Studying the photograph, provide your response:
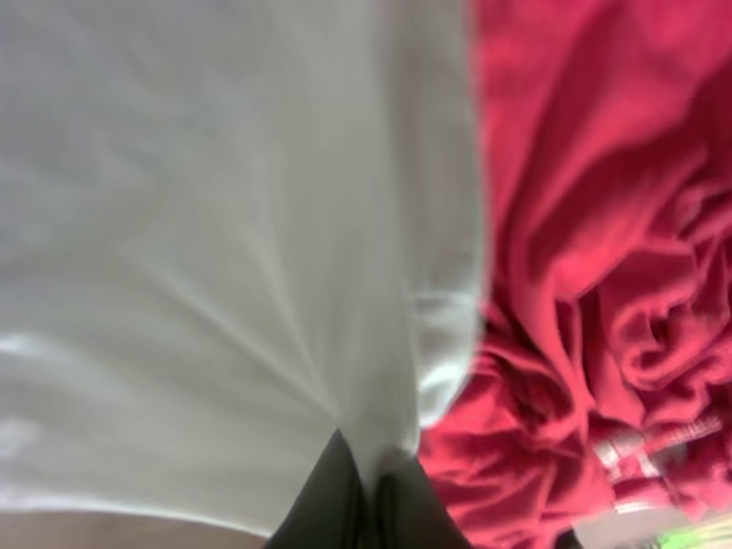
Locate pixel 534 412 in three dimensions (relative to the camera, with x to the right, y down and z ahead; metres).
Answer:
(0.083, 0.068, 0.244)

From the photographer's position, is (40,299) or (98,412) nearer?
(40,299)

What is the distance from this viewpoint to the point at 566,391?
0.776ft

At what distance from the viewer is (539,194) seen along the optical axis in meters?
0.215

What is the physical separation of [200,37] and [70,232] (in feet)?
0.306

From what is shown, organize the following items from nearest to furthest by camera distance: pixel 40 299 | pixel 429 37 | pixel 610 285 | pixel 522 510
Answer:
pixel 429 37 < pixel 40 299 < pixel 610 285 < pixel 522 510

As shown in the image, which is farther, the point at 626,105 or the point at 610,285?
the point at 610,285

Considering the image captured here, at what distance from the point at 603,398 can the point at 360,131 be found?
0.194 metres

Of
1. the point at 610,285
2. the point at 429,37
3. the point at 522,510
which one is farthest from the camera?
the point at 522,510

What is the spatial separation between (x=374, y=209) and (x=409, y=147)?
0.028 metres

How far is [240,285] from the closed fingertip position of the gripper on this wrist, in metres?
0.126

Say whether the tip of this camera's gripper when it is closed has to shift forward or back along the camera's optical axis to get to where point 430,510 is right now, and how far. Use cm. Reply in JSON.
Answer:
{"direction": "back", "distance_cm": 3.2}

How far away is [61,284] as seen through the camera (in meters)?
0.206

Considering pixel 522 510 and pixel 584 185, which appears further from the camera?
pixel 522 510

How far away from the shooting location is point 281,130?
0.187 m

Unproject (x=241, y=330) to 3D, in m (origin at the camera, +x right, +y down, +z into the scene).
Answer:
(-0.053, 0.024, 0.212)

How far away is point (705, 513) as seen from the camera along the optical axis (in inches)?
14.14

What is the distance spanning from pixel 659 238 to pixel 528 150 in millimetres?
69

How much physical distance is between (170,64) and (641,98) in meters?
0.184

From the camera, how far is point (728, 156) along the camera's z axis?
0.203 metres

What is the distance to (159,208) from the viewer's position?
0.640 feet

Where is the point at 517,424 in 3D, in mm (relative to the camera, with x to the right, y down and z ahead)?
(83, 82, 271)

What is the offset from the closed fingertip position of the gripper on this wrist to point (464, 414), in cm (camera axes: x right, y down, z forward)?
(5.2, 4.0, 16.8)

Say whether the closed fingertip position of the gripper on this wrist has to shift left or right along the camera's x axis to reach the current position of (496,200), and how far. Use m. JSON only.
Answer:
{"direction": "right", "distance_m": 0.059}

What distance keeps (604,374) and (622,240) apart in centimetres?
8.0

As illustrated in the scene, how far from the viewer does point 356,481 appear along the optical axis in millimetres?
73

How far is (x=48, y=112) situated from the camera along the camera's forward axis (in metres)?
0.179
